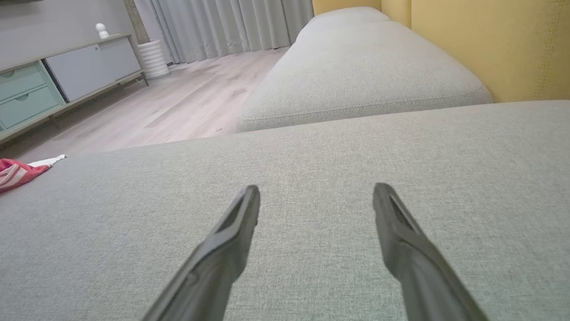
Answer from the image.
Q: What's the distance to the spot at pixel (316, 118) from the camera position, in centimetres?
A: 58.7cm.
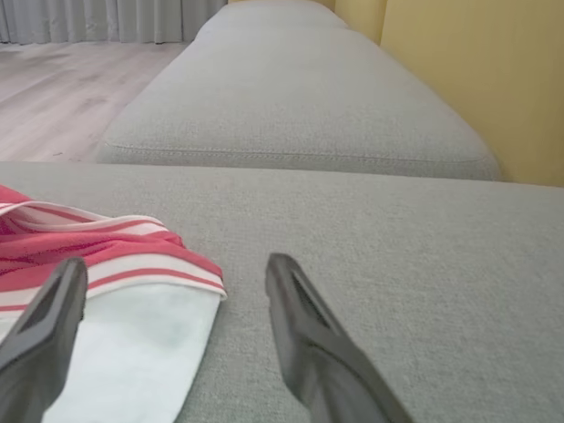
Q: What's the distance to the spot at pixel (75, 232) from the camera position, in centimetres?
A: 23.1cm.
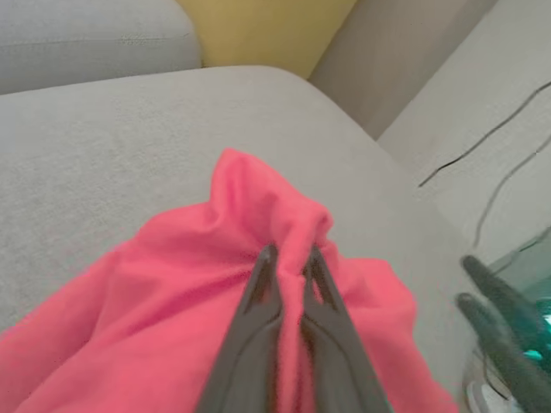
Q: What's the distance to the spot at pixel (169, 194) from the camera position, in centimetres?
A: 35.3cm.
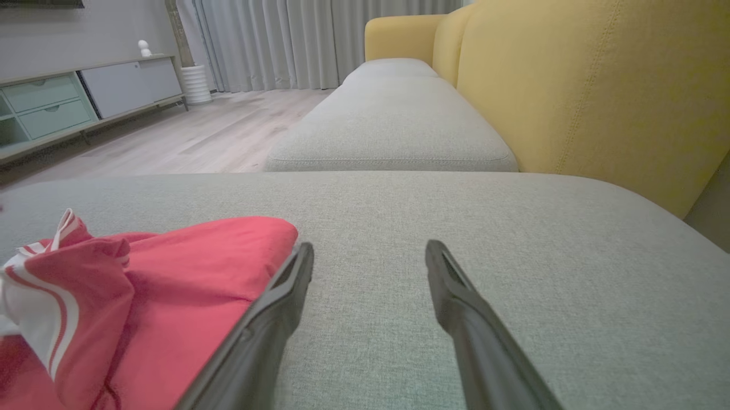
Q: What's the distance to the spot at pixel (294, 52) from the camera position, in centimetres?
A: 328.9cm.
